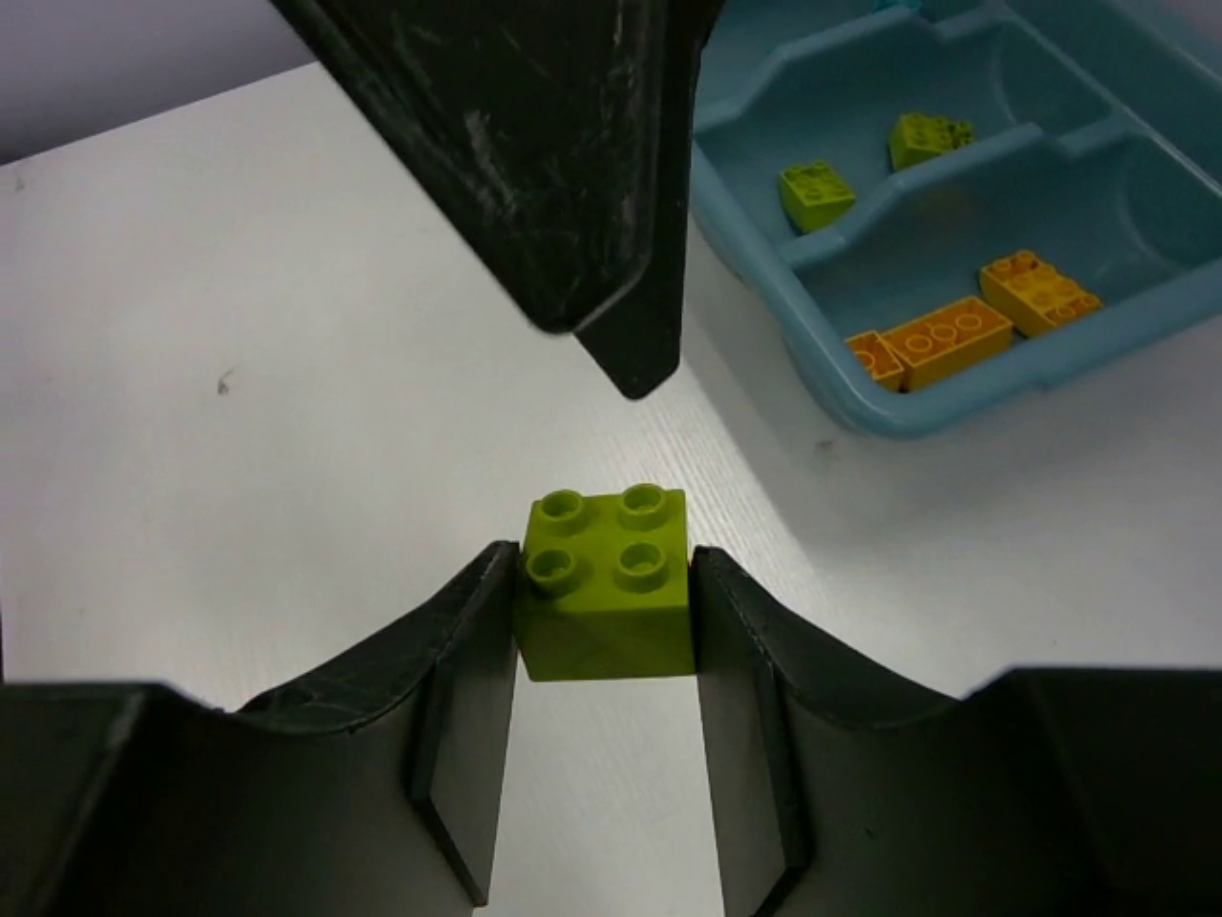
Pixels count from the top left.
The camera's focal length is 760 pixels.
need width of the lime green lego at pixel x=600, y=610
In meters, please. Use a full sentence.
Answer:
The real width of the lime green lego at pixel x=600, y=610 is roughly 0.029 meters.
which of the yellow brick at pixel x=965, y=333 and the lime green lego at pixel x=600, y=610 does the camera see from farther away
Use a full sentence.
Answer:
Of the yellow brick at pixel x=965, y=333 and the lime green lego at pixel x=600, y=610, the camera is farther from the yellow brick.
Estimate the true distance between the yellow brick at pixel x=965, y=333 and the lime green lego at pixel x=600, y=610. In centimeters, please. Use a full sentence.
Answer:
The distance separating the yellow brick at pixel x=965, y=333 and the lime green lego at pixel x=600, y=610 is roughly 35.1 centimeters.
